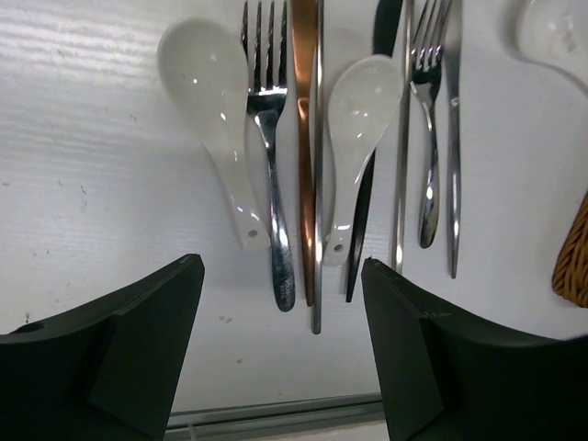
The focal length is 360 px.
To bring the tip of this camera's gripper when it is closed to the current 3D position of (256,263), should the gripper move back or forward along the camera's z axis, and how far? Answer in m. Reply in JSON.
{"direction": "forward", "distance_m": 0.091}

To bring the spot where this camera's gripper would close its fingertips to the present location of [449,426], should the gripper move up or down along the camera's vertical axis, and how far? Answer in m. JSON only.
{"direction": "down", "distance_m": 0.024}

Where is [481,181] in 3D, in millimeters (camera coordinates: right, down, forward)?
(140, -32, 268)

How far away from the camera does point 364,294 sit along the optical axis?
0.469 ft

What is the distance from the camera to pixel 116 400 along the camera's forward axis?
0.080m

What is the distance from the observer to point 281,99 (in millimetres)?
205

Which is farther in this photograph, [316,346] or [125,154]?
[316,346]

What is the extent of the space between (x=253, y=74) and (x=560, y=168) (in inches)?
10.01

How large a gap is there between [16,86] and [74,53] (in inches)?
1.24

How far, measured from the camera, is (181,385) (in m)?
0.261

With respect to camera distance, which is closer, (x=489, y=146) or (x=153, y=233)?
(x=153, y=233)

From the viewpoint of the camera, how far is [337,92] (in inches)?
7.78

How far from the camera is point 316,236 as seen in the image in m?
0.241

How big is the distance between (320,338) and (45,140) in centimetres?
22.0

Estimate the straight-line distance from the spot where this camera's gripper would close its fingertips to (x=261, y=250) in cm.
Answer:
9.0

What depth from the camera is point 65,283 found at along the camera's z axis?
0.210 meters

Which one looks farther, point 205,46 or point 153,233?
point 153,233

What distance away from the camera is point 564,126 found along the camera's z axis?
270 mm

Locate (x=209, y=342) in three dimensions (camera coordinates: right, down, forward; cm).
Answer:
(-5.9, 8.3, 25.3)

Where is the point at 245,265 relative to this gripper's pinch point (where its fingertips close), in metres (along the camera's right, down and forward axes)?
(-0.026, 0.011, 0.090)

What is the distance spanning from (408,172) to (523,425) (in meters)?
0.211

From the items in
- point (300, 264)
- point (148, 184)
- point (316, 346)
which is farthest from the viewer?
point (316, 346)

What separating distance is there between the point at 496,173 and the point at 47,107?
0.290m

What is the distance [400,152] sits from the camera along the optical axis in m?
0.239

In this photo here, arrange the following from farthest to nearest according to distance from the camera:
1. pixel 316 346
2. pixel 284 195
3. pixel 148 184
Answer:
1. pixel 316 346
2. pixel 284 195
3. pixel 148 184

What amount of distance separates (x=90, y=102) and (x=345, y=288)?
200 mm

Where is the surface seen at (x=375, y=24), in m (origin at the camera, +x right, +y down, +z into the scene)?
(0.047, -0.114, 0.205)
